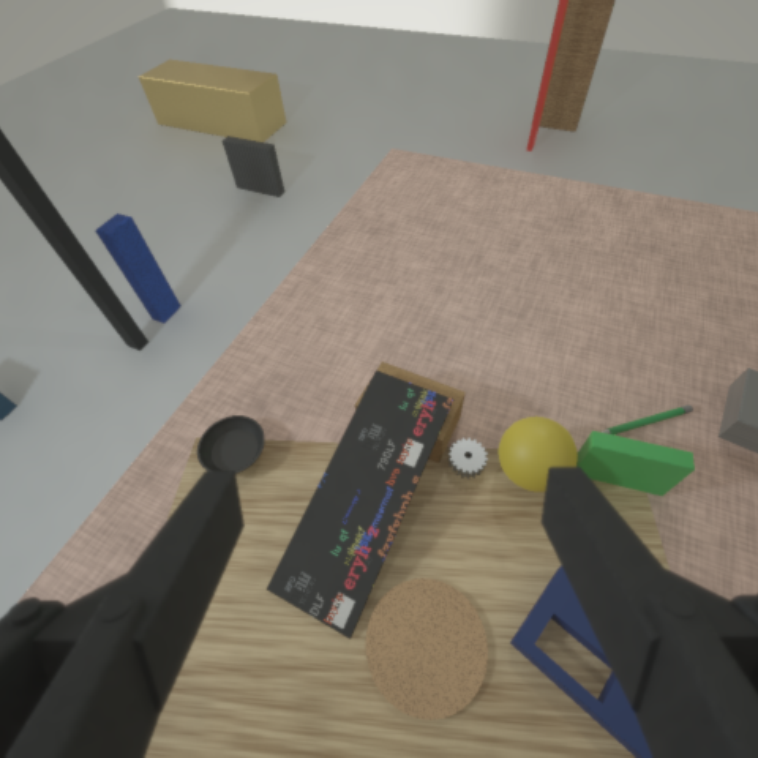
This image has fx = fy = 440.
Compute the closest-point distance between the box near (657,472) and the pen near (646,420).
3.1 cm.

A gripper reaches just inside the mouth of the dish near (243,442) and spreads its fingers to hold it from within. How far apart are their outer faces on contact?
6.2 cm.

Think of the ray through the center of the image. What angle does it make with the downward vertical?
37 degrees.

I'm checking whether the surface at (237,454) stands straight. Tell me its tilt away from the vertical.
90 degrees.

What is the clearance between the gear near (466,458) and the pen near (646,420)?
11.5 cm.

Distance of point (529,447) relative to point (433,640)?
16.9 cm.

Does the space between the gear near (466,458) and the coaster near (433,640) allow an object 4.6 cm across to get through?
Yes.

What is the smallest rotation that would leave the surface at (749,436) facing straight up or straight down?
90 degrees.

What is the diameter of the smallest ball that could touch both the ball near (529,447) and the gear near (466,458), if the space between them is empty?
1.2 cm.

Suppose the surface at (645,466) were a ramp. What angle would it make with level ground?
89 degrees.

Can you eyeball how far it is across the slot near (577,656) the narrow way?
2.8 cm.

